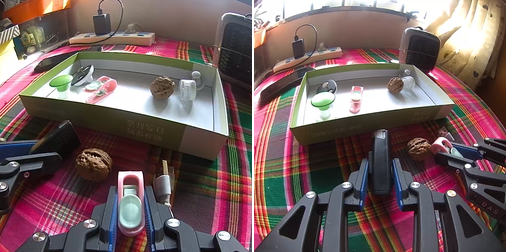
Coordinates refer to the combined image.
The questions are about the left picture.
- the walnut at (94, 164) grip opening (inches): 1.1
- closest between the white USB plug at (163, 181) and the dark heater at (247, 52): white USB plug
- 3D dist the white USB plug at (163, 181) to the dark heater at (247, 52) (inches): 9.8
